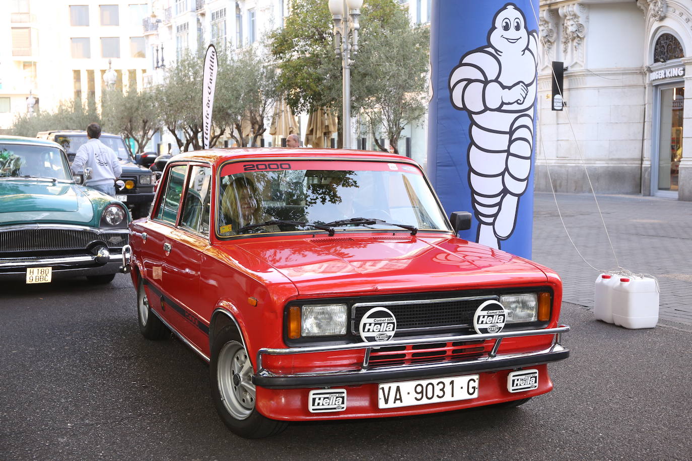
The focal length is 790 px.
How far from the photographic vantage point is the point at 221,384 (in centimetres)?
428

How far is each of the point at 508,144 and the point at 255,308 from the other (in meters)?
4.75

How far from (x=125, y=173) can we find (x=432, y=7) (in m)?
11.5

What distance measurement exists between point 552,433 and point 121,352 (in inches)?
134

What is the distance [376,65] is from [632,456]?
2017 cm

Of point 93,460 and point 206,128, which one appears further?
point 206,128

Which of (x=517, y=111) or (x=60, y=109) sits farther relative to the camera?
(x=60, y=109)

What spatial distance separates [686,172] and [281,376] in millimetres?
19428

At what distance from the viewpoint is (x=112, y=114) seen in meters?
45.5

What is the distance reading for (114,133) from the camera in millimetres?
47594

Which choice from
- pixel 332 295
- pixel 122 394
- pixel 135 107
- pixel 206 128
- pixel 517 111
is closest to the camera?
pixel 332 295

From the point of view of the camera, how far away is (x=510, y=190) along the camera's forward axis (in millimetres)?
7941

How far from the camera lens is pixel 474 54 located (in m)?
7.75

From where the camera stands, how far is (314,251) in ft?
14.1

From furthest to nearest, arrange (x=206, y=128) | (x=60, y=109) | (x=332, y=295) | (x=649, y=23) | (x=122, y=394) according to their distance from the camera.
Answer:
(x=60, y=109) → (x=649, y=23) → (x=206, y=128) → (x=122, y=394) → (x=332, y=295)

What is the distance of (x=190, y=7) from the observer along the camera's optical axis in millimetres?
55812

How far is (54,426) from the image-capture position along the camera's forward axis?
4.41 meters

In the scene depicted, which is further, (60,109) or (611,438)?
(60,109)

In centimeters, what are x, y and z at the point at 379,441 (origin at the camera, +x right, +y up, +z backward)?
(18, -112, -418)

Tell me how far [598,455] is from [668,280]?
5.83m

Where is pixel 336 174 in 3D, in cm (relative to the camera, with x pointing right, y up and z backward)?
(-6, 35, -501)

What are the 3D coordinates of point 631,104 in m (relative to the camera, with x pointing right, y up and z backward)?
(8.76, 3.86, -24.11)

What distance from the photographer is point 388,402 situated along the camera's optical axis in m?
3.82
